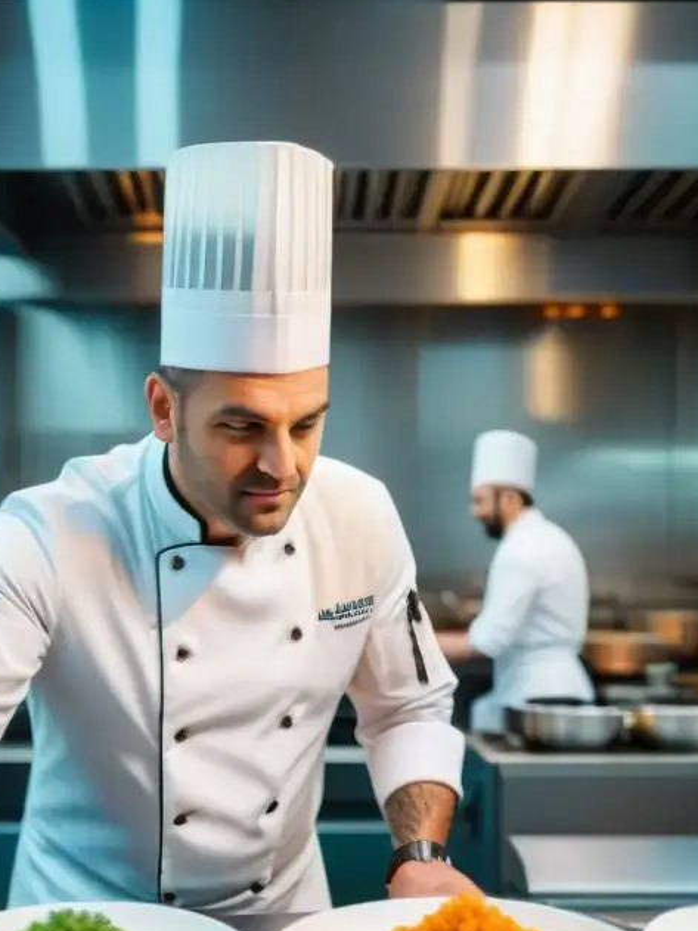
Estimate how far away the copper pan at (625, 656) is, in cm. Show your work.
Edge pixels: (583, 649), (668, 655)
Real size ≈ 30.4 cm
Size in pixels = √((668 − 583)² + (655 − 649)²) = 85 px
Focal length ≈ 1220 px
Depth = focal length × real size ÷ size in pixels = 1220 × 30.4 ÷ 85 = 436.3 cm
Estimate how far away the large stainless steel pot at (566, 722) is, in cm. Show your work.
Edge pixels: (506, 725), (627, 725)
Real size ≈ 30.1 cm
Size in pixels = 627 − 506 = 121 px
Depth = focal length × real size ÷ size in pixels = 1220 × 30.1 ÷ 121 = 303.5 cm
